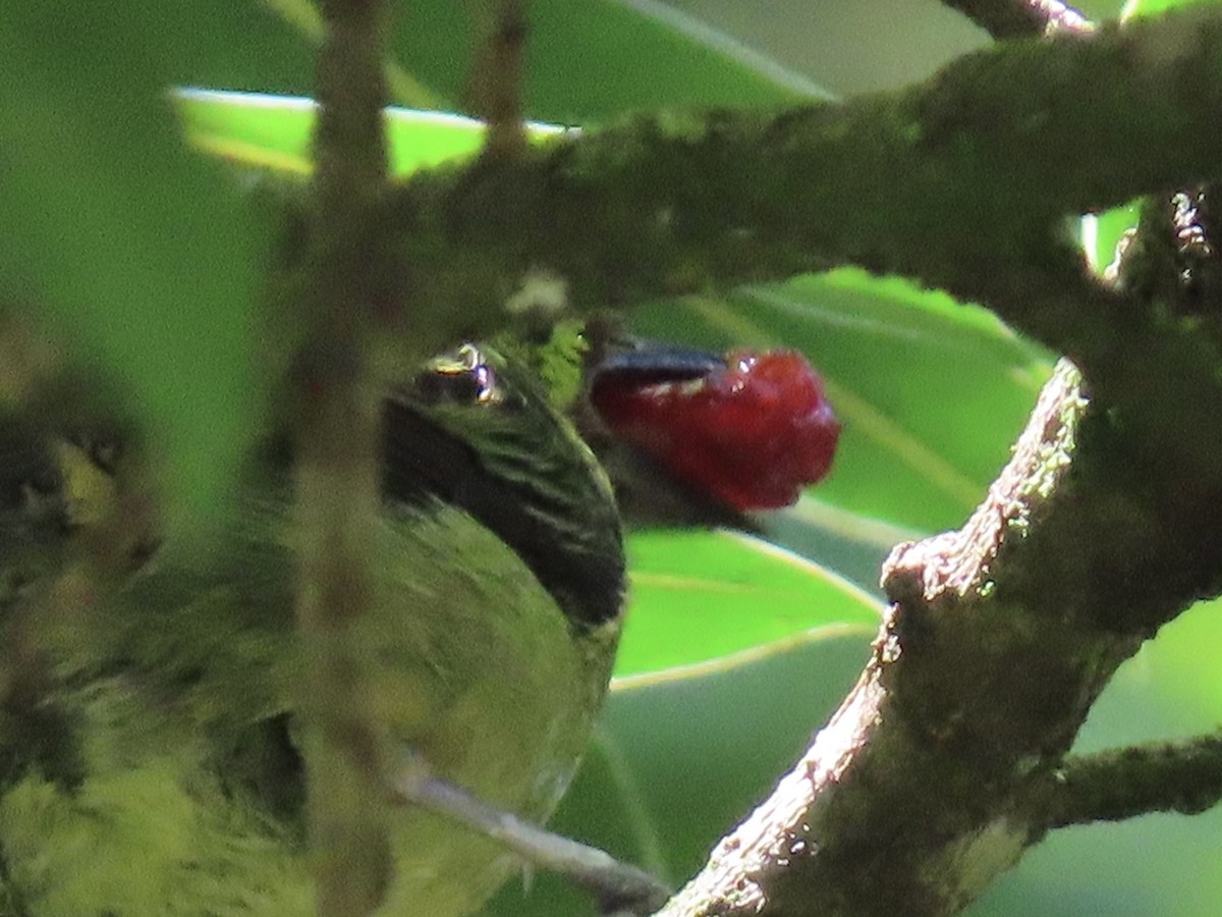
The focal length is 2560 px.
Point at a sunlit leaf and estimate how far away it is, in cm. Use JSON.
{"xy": [723, 598], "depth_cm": 20.5}
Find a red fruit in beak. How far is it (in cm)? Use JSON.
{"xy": [727, 423], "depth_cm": 17.1}
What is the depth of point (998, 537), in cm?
12.9
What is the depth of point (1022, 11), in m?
0.119
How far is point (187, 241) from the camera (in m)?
0.078
